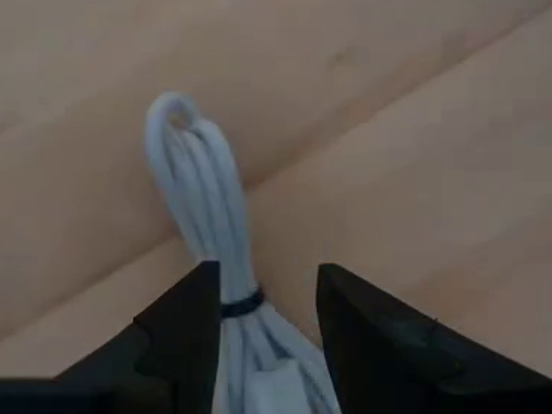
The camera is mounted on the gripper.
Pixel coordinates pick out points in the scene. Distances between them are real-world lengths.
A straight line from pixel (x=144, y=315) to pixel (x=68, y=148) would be 3.0 inches long.
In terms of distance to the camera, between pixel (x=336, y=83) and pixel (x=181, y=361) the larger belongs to pixel (x=336, y=83).
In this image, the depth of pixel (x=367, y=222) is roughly 5.6 inches.
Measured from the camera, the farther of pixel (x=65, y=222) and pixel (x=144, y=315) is pixel (x=65, y=222).
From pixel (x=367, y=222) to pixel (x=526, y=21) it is 2.8 inches.
